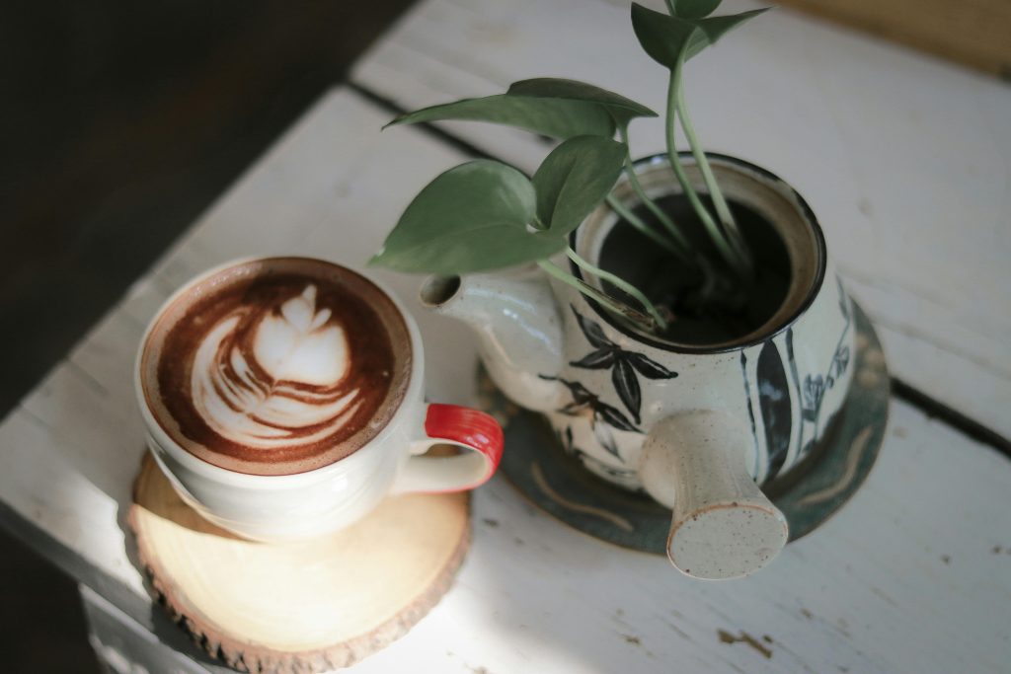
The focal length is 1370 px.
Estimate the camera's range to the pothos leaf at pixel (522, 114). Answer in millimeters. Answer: 414 millimeters
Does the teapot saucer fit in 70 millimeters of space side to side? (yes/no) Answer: No
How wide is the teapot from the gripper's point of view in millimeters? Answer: 133 millimeters
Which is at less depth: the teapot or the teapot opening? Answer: The teapot
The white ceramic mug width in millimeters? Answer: 87 millimeters
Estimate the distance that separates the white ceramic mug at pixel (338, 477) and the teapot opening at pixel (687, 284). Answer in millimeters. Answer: 145 millimeters
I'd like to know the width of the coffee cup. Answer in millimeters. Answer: 95 millimeters
